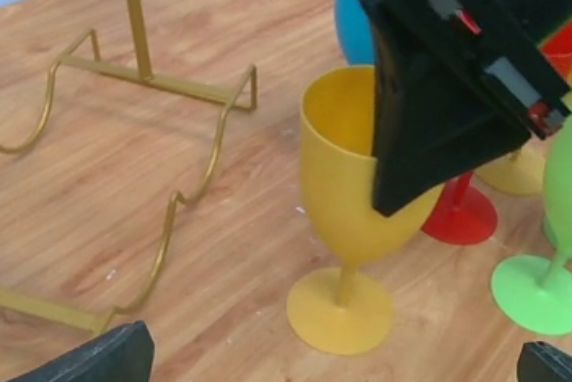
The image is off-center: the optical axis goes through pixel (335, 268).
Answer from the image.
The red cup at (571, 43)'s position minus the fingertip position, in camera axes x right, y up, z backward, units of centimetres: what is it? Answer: 15.3, 16.4, -26.1
